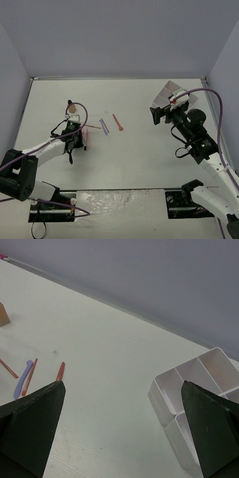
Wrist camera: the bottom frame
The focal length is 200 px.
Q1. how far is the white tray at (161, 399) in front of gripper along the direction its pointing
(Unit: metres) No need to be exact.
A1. 0.12

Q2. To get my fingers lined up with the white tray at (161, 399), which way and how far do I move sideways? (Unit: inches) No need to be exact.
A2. right 3

